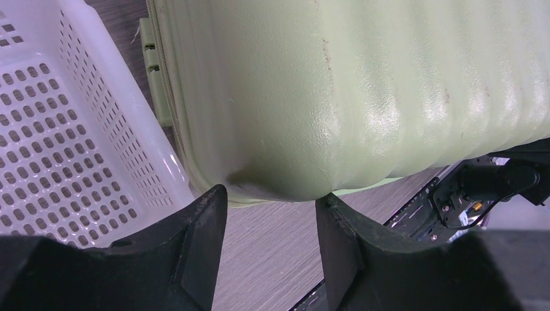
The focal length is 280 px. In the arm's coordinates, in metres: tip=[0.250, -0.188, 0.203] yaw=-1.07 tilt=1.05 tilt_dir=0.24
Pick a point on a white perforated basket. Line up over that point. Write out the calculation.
White perforated basket: pixel (94, 179)
Spot straight below the gripper: (270, 190)
Offset right in the picture ≈ -0.107 m
Offset up in the picture ≈ 0.011 m
Picture right, in the arm's axes = (cos(yaw), sin(yaw)) = (cos(-1.07), sin(-1.07)) = (0.480, -0.877)
Picture up, in the arm's axes = (-sin(yaw), cos(yaw)) = (0.877, 0.480)
Move = offset right · picture right + offset up · picture up = -0.107 · (0.480, -0.877) + 0.011 · (0.877, 0.480) = (-0.042, 0.099) m
Target = tip + move = (0.250, -0.188) + (-0.042, 0.099) = (0.208, -0.089) m
Length of the move = √((-0.042)² + 0.099²) = 0.108 m
Lined up before the move (within 0.02 m)? 0.108 ≥ 0.02, so no
